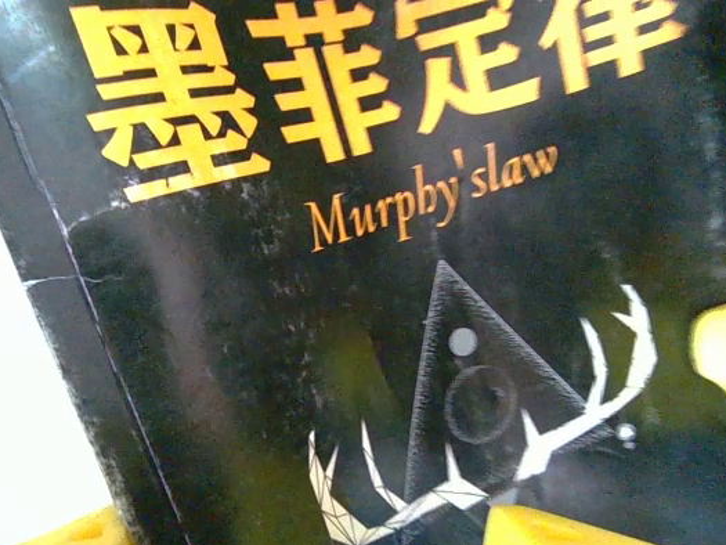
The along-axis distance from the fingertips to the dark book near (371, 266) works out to 0.024 m.
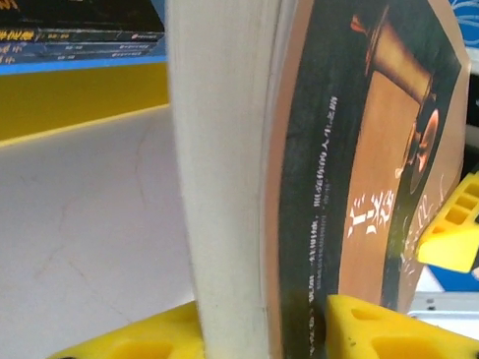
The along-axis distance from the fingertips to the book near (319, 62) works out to 0.014 m.
